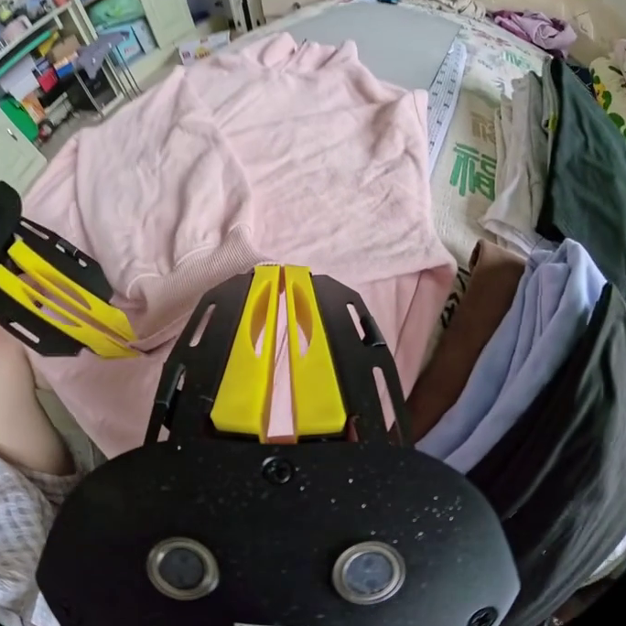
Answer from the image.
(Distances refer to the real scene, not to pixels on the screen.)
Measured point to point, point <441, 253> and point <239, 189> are 187 mm apart.
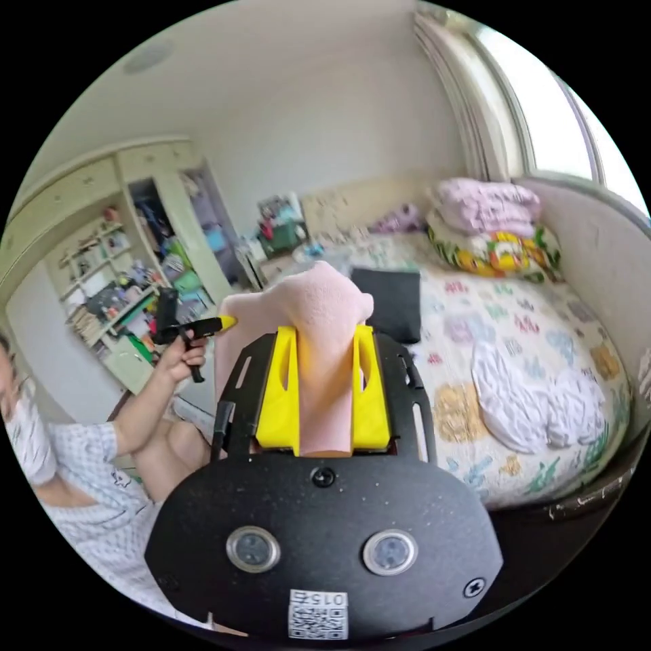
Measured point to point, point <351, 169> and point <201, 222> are 1987 mm apart.
